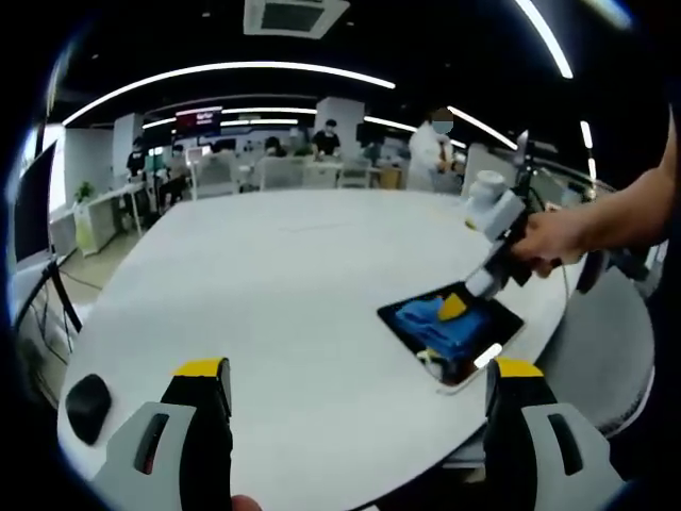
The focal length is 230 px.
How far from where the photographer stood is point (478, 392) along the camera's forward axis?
7.97 inches

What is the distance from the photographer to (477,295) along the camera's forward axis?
0.764ft

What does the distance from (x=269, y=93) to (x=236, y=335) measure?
520.4 cm

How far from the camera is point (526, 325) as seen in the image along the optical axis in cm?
30.5

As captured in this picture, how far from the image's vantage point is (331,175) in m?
3.065

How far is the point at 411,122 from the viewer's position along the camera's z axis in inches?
190.78

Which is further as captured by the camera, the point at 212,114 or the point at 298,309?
the point at 212,114

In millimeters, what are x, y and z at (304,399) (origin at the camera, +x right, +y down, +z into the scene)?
(-47, 146, 197)

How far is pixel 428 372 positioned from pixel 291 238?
0.453 meters

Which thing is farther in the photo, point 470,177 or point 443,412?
point 470,177

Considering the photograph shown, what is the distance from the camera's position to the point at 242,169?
6.656 feet

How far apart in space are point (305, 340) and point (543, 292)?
55.9 centimetres

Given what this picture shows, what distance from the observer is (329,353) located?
258 mm

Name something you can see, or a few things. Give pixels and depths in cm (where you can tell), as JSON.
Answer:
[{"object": "white table", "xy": [276, 286], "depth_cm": 37.6}, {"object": "dark mirror", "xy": [490, 323]}, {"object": "blue cloth", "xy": [439, 326], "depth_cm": 28.6}]

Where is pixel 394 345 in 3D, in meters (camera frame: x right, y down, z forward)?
(0.057, 0.114, 0.277)

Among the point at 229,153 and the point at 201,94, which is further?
the point at 201,94

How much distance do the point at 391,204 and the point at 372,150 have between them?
3635 mm

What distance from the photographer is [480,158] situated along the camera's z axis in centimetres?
110.0
